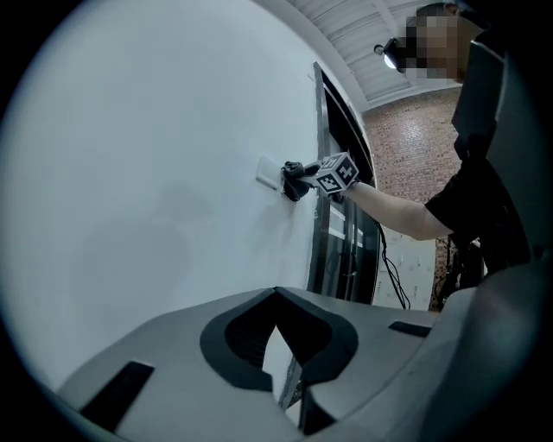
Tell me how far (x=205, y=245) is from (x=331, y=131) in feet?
5.228

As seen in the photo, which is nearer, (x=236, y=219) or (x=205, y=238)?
(x=205, y=238)

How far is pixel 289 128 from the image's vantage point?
0.488 m

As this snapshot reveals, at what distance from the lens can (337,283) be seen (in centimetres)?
107.4

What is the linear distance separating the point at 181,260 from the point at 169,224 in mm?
74

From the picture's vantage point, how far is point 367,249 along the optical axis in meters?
1.713

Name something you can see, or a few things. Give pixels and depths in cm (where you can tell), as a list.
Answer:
- white wall [148, 164]
- switch [267, 173]: 38.0 cm
- dark cloth [293, 184]: 42.7 cm

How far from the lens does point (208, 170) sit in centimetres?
27.2

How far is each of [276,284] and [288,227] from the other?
18.4cm

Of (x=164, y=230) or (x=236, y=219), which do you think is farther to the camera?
(x=236, y=219)

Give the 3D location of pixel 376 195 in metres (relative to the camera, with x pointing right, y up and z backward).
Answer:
(0.267, 0.057, -0.295)

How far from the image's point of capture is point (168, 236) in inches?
8.27

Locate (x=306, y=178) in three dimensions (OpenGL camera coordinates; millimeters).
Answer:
(97, 123, -398)

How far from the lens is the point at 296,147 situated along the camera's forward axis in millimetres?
503

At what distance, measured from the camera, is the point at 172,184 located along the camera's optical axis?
22.0 cm

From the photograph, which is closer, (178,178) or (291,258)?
(178,178)

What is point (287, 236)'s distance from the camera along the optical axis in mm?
421

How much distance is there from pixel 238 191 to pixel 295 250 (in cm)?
27.1
